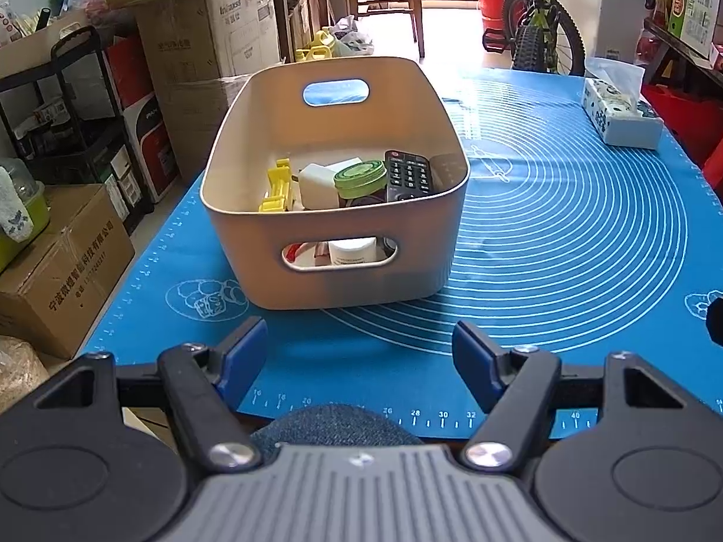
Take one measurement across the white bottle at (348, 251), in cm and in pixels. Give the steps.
Physical size ≈ 3.9 cm
Edge pixels: (329, 253), (376, 249)
Apparent size = √((376 - 329)² + (253 - 249)²) = 47 px
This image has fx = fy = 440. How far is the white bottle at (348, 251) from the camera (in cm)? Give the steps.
Depth = focal length × physical size / apparent size = 440 × 3.9 / 47 = 36.5 cm
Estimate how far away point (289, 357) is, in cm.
33.3
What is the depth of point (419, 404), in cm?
29.4
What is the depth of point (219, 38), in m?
1.01
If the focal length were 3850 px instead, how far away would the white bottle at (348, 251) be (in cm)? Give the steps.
Depth = focal length × physical size / apparent size = 3850 × 3.9 / 47 = 319.5 cm
